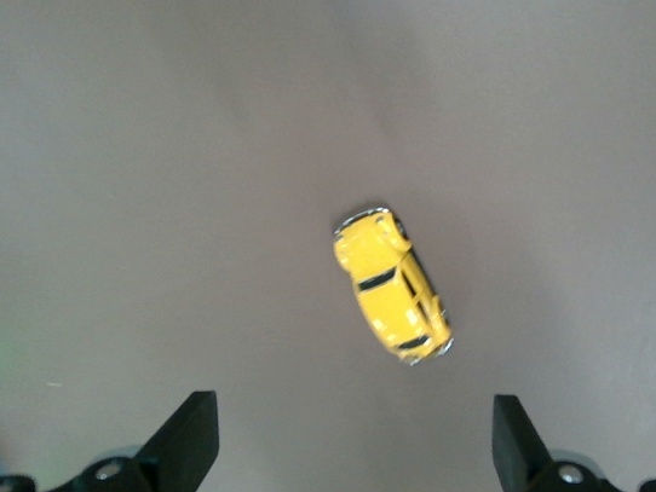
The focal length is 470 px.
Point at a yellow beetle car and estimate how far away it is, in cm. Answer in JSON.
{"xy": [402, 307], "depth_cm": 29.8}
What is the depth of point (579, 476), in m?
0.101
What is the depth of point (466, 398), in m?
0.347
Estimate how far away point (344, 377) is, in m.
0.362
